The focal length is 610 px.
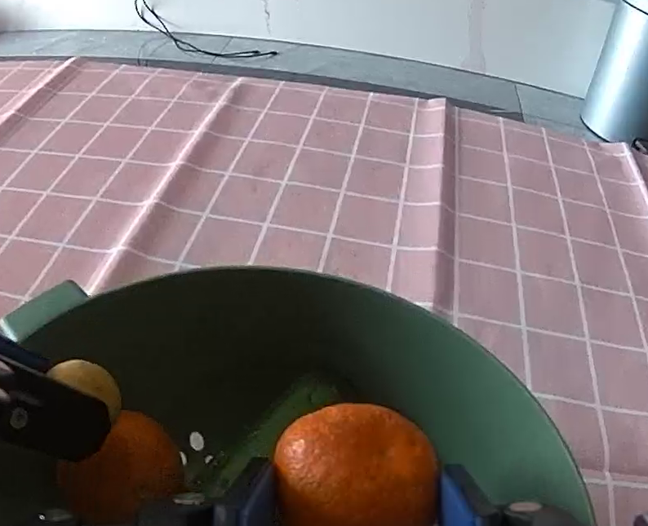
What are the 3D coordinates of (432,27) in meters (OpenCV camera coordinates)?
(0.278, -0.636, 1.535)

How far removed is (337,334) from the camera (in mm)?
219

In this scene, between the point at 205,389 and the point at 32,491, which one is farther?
the point at 205,389

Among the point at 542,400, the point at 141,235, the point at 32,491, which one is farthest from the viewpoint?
the point at 141,235

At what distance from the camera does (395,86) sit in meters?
1.469

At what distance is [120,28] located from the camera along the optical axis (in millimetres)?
1649

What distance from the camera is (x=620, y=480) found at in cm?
24.6

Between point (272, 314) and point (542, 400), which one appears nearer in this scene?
point (272, 314)

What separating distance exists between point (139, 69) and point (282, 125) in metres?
0.171

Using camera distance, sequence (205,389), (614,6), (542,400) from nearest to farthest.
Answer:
(205,389) → (542,400) → (614,6)

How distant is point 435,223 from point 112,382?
0.250 meters

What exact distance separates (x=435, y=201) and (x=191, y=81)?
0.251 meters

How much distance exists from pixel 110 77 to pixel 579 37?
53.40 inches

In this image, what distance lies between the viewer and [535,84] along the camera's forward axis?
1578 mm

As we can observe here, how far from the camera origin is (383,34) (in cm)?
157.1

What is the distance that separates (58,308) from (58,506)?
7.2 cm

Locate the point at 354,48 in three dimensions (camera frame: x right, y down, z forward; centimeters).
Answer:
(7.7, -59.2, 161.0)

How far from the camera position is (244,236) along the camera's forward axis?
0.355 m

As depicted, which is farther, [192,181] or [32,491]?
[192,181]

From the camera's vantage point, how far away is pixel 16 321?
18.7cm

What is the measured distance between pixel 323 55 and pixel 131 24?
58.1 cm

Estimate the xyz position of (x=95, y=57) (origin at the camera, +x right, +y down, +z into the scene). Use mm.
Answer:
(-619, -568, 1519)

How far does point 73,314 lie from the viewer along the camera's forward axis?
19.2cm
